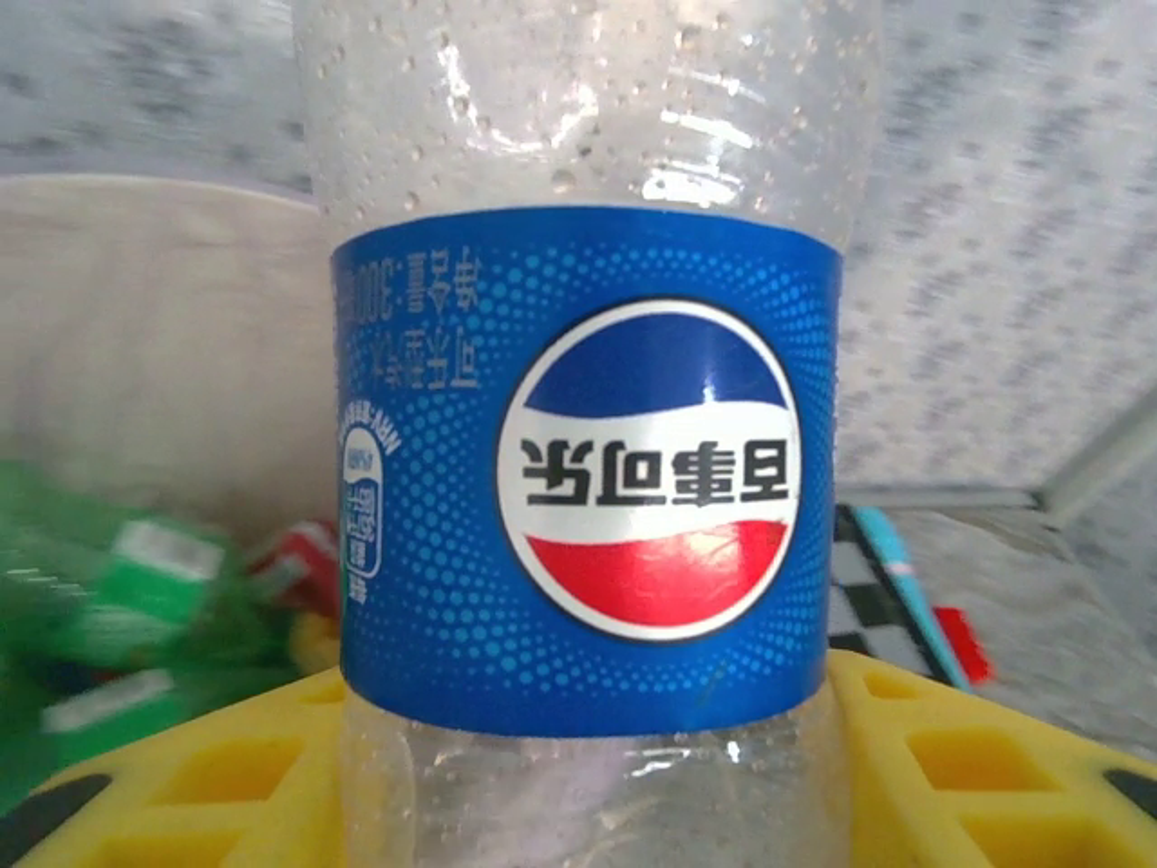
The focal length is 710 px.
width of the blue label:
4.9 cm
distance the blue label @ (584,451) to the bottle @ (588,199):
2.2 cm
